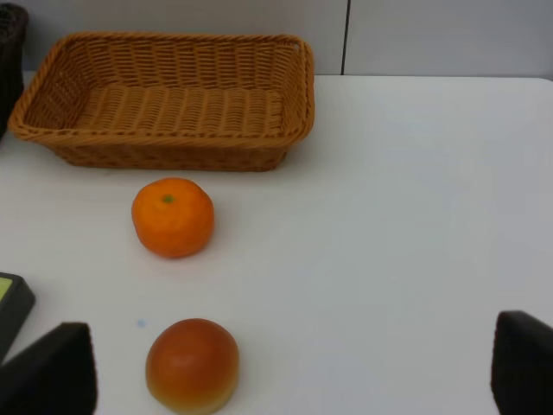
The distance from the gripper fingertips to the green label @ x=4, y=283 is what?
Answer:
370 mm
